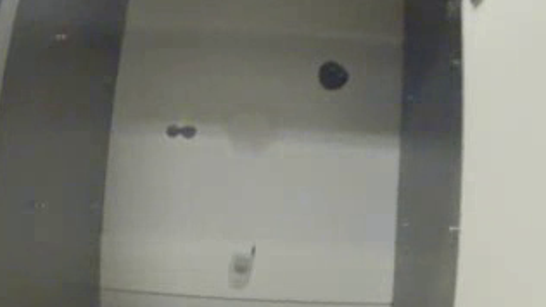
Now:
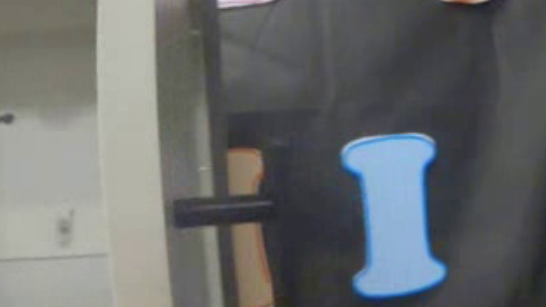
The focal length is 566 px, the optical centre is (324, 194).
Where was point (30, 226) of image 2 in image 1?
[199, 260]
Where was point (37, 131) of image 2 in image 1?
[223, 152]
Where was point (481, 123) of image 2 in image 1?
out of view
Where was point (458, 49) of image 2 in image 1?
out of view
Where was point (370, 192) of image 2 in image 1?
out of view
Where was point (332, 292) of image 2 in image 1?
out of view
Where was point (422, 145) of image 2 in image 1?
out of view
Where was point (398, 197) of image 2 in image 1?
out of view
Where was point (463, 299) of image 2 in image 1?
out of view
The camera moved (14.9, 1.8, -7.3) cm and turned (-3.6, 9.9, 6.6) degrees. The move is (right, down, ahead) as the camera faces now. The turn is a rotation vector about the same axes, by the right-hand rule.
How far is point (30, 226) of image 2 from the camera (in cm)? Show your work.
Same point in image 1: (199, 260)
Lens distortion: too large to triangulate
Depth ≈ 69.4 cm
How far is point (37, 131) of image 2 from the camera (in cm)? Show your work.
Same point in image 1: (223, 152)
Lens distortion: too large to triangulate
Depth ≈ 70.0 cm
